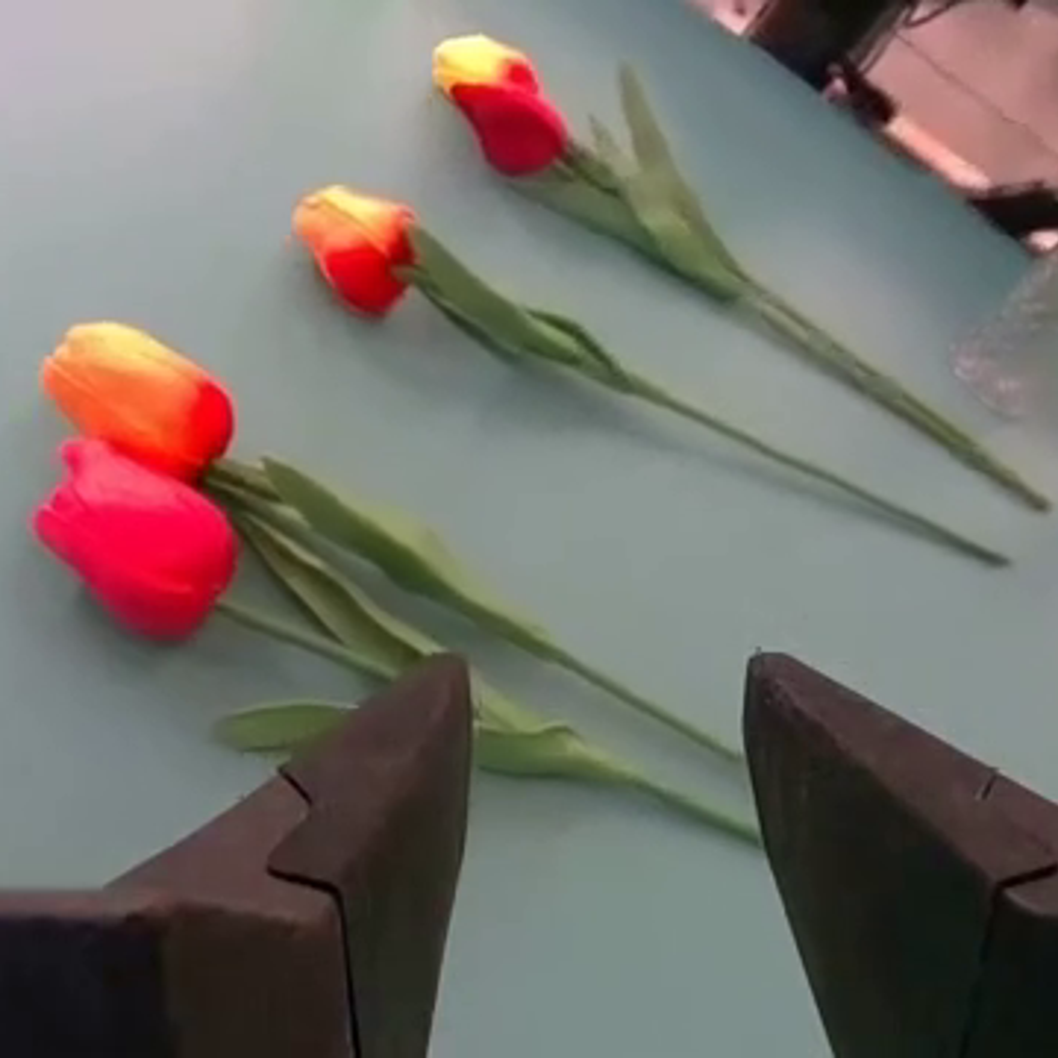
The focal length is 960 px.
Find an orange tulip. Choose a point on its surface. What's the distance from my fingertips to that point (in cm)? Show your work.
Where the fingertips would meet: pixel (620, 703), depth ≈ 11.0 cm
Orange tulip: pixel (130, 392), depth ≈ 21.9 cm
Ahead = object depth - fingertip depth = 21.9 - 11.0 = 10.9 cm
Right of the fingertips ≈ -10.3 cm
Down from the fingertips ≈ -5.2 cm
Straight-line distance = √(ahead² + right² + down²) = √(10.9² + (-10.3)² + (-5.2)²) = 15.9 cm
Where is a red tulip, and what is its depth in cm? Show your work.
Location: (145, 539)
Edges: (49, 498), (220, 589)
Span in the image = √((220 - 49)² + (589 - 498)²) = 194 px
Actual span ≈ 4.1 cm
Distance = focal length · actual span / span in the image = 960 · 4.1 / 194 = 20.3 cm
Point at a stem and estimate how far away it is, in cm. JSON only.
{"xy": [648, 392], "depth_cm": 35.1}
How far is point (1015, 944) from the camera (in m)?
0.06
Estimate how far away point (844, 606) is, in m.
0.34
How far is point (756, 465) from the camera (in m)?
0.37
